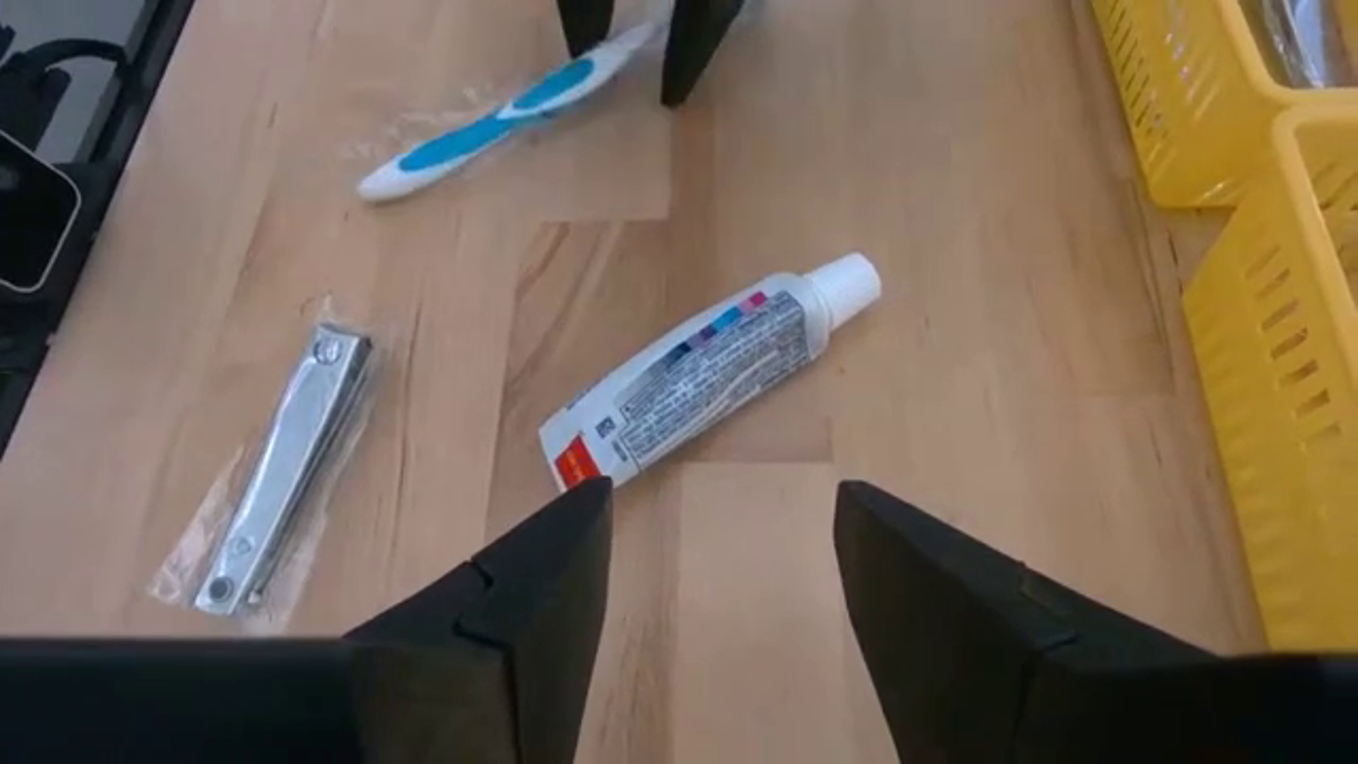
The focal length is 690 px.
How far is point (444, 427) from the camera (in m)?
0.195
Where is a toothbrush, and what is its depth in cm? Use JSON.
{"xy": [450, 149], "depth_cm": 22.6}
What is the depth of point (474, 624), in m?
0.060
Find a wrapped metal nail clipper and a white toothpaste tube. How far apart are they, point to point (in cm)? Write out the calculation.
Wrapped metal nail clipper: at (279, 467), depth ≈ 18.3 cm
White toothpaste tube: at (701, 370), depth ≈ 17.2 cm
Difference in the image plane ≈ 11.5 cm
Depth difference = 18.3 - 17.2 = 1.1 cm
Distance = √(difference in the image plane² + depth difference²) = √(11.5² + 1.1²) = 11.6 cm
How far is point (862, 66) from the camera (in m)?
0.235
